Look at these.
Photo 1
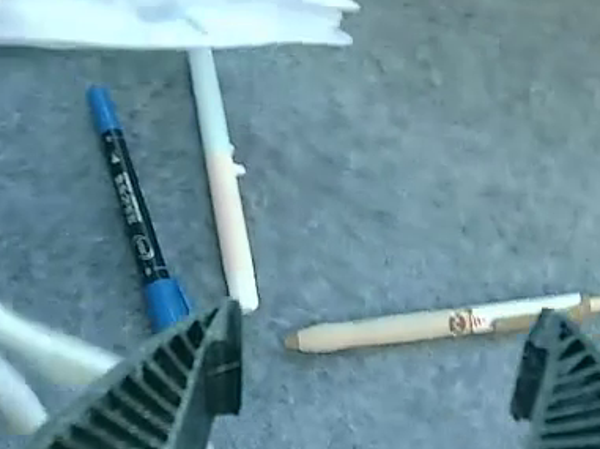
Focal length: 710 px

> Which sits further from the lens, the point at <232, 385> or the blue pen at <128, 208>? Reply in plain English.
The blue pen at <128, 208> is the more distant one.
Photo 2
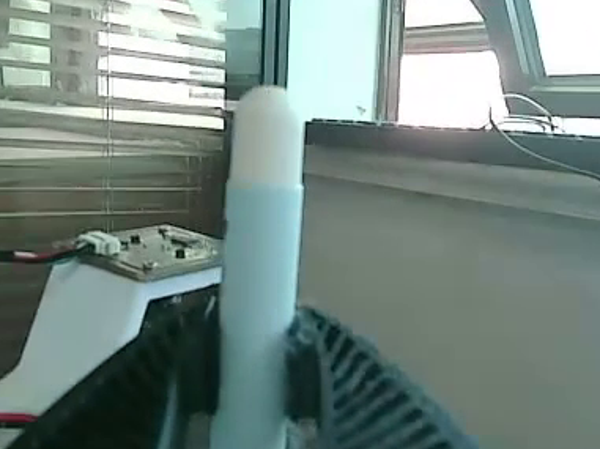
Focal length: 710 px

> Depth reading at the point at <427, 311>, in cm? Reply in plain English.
Somewhere near 62.4 centimeters.
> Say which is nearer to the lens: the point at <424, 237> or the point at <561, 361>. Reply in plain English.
The point at <561, 361>, I think.
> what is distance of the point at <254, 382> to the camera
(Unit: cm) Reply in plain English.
It's 12.1 centimeters away.
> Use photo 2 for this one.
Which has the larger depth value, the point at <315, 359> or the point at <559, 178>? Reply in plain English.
Probably the point at <559, 178>.
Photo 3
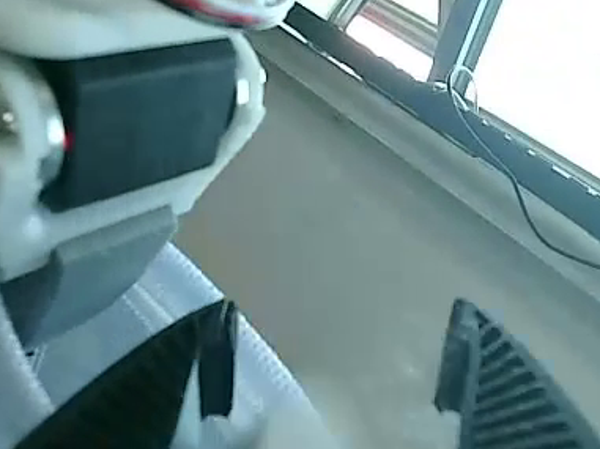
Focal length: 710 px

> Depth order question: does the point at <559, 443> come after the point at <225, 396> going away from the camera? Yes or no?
No.
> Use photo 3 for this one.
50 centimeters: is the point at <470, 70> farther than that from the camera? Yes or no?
Yes.
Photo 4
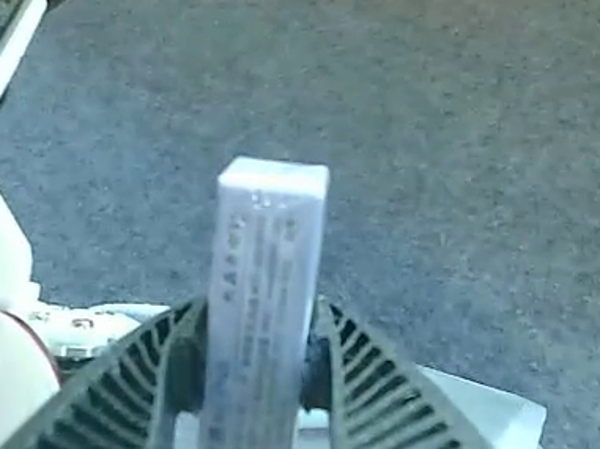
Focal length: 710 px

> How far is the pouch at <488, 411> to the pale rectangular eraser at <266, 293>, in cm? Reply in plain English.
roughly 25.9 centimeters
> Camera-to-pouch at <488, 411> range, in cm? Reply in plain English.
I'd estimate 34.5 centimeters.
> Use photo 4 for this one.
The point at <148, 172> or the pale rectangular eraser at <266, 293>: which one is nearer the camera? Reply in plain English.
Going with the pale rectangular eraser at <266, 293>.
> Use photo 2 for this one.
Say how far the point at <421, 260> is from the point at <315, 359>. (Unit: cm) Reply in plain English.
Around 52.3 centimeters, point to point.
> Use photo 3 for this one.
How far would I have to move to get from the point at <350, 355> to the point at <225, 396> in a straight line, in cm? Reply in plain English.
Looks like 42.6 centimeters.
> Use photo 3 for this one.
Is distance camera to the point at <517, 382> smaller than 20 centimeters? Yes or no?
Yes.
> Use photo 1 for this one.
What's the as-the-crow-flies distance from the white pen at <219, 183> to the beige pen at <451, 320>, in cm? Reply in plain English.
11.4 centimeters or so.
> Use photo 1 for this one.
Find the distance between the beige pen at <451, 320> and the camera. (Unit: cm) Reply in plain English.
Estimated at 30.1 centimeters.
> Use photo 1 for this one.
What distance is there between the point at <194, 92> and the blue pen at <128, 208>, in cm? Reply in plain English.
Around 6.5 centimeters, point to point.
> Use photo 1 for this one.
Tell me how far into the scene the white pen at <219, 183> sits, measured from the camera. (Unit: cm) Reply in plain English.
Roughly 30.8 centimeters from the viewpoint.
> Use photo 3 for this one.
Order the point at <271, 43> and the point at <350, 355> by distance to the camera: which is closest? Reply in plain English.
That would be the point at <350, 355>.
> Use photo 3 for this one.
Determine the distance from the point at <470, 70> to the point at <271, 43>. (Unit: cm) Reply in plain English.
The distance is about 25.3 centimeters.
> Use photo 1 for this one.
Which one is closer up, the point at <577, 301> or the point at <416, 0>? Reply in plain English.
Closer: the point at <577, 301>
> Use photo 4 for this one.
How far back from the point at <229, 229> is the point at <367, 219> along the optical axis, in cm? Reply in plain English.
The point at <367, 219> is 31.1 centimeters farther back.
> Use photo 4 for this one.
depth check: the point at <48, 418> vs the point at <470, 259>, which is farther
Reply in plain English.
The point at <470, 259> is the farther one.
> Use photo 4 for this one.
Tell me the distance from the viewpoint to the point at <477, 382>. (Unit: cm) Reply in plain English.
It's roughly 36.3 centimeters from the lens.
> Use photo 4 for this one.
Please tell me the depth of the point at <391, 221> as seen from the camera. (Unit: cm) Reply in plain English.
Around 42.0 centimeters.
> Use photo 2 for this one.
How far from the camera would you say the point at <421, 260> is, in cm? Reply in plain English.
Somewhere near 62.5 centimeters.
